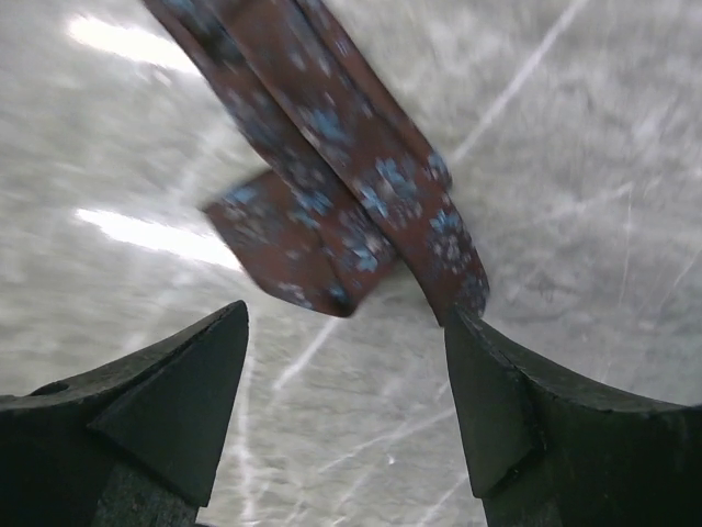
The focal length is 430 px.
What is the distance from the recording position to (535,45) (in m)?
0.211

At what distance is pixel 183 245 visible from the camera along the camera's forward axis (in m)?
0.229

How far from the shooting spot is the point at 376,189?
0.663 ft

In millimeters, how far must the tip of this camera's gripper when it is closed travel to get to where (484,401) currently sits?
61

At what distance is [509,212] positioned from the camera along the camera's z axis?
0.229 m

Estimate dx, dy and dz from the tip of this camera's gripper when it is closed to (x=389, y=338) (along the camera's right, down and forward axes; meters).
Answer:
(0.022, 0.025, 0.094)

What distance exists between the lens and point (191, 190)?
223 millimetres

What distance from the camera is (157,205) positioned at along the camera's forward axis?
224 mm

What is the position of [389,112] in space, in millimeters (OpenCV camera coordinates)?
(14, -71, 205)

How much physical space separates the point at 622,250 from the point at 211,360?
223mm

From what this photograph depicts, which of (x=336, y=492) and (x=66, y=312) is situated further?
(x=336, y=492)

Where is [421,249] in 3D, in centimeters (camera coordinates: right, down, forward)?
(2.9, -0.6, 20.5)

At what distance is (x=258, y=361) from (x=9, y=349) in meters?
0.140

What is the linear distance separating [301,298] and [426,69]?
5.18 inches

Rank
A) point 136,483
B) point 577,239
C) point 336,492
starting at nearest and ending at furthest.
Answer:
point 136,483
point 577,239
point 336,492

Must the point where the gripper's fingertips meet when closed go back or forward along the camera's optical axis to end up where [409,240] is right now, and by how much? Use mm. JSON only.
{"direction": "forward", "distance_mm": 55}

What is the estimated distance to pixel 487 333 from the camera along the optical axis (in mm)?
114

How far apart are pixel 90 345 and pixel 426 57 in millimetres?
238

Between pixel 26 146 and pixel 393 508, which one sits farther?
pixel 393 508

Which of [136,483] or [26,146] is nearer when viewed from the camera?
[136,483]

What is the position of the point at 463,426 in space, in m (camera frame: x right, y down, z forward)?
(0.030, 0.047, 0.123)

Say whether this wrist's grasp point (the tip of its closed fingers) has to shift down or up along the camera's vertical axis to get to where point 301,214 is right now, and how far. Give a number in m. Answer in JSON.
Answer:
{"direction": "up", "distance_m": 0.042}

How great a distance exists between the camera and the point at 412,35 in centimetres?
20.9

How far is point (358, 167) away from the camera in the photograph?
20.2 centimetres

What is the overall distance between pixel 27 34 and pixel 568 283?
0.993 ft

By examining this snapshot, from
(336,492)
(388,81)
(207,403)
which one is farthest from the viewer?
(336,492)

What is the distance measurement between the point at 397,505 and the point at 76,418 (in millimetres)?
253
